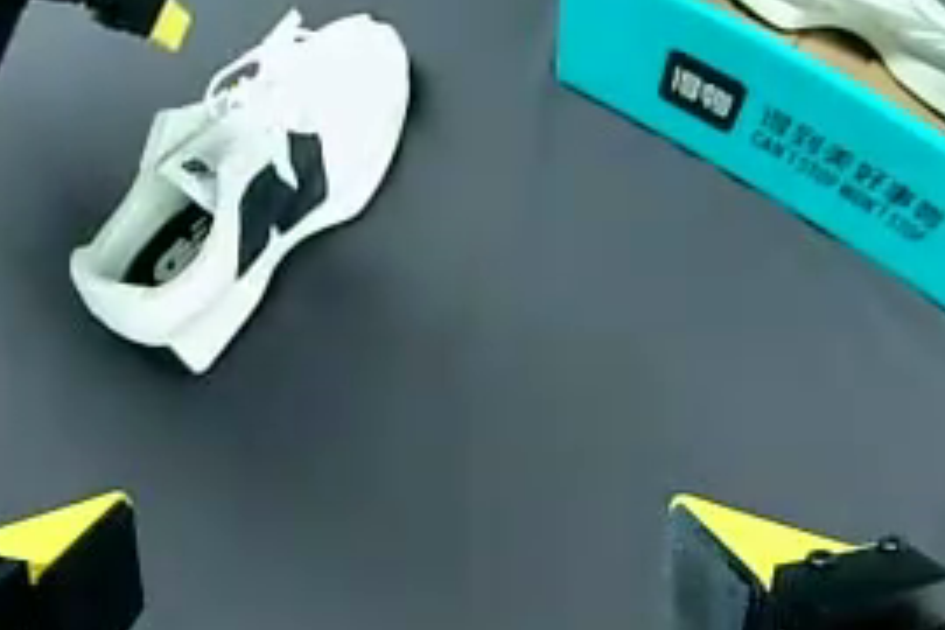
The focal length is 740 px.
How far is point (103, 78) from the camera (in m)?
0.610
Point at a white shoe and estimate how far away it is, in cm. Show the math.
Pixel: (285, 152)
Opposite edges: (178, 108), (307, 237)
Size in pixels = √((307 − 178)² + (237 − 108)²) = 182 px
True size ≈ 12.2 cm
Distance from the camera = focal length × true size / size in pixels = 740 × 12.2 / 182 = 49.6 cm
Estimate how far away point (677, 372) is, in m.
0.441
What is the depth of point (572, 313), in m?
0.467
